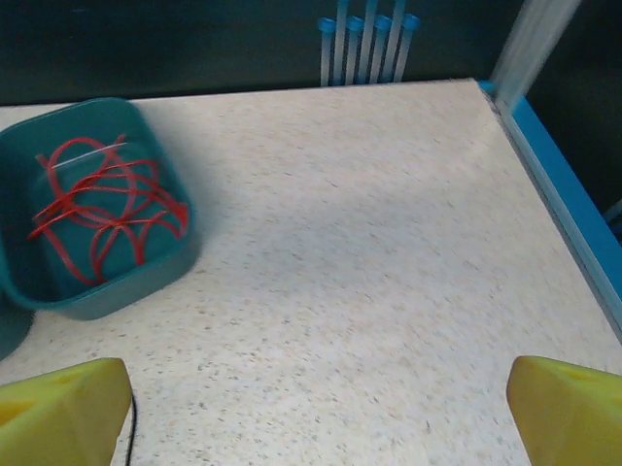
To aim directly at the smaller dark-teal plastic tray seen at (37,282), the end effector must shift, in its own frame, down.
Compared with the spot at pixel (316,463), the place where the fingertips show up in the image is higher.
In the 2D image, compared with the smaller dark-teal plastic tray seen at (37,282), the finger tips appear lower.
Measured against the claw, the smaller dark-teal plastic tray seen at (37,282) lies left.
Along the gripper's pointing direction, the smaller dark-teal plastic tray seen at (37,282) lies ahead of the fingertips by 22.3 cm.
